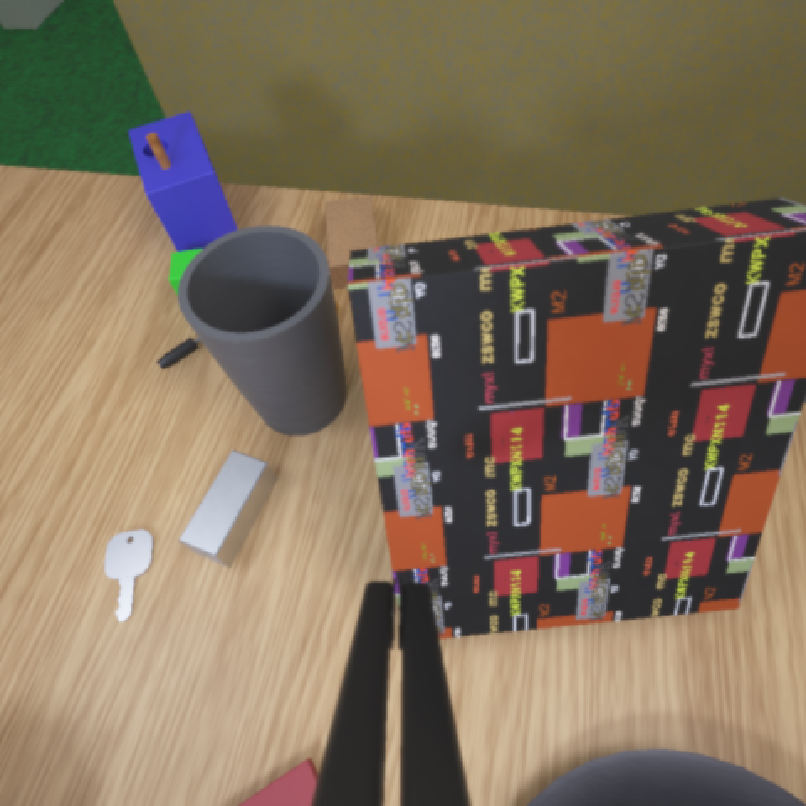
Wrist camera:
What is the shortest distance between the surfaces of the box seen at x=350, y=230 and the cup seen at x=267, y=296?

roughly 56mm

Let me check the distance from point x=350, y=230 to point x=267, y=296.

roughly 105mm

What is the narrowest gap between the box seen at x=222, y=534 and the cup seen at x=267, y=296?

roughly 25mm

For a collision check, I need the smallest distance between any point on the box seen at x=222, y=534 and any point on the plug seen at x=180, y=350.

roughly 93mm

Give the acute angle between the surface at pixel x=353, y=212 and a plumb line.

roughly 90 degrees

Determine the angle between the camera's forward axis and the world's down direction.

roughly 30 degrees

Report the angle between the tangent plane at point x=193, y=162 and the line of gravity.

roughly 90 degrees

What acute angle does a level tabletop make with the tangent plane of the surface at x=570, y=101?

roughly 90 degrees

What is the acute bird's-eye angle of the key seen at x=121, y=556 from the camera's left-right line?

roughly 82 degrees

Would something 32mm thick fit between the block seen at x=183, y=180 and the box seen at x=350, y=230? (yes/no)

yes

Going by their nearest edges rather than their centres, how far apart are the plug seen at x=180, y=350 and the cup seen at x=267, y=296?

roughly 52mm

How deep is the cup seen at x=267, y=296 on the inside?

roughly 97mm

